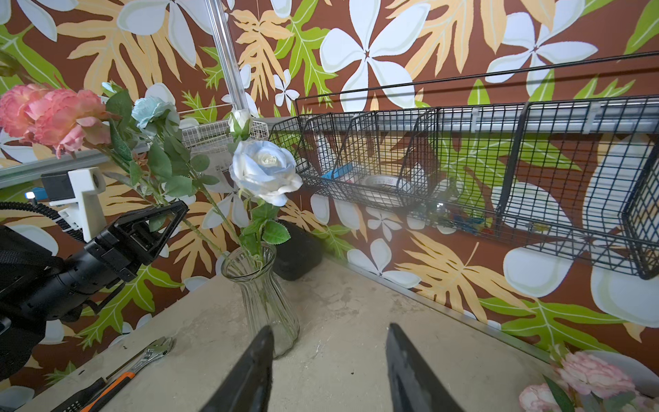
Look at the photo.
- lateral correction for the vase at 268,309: Left by 113 mm.
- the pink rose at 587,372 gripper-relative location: Right by 337 mm / down by 229 mm / forward by 119 mm.
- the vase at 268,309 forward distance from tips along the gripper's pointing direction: 240 mm.
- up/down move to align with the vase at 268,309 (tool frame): Down by 266 mm.
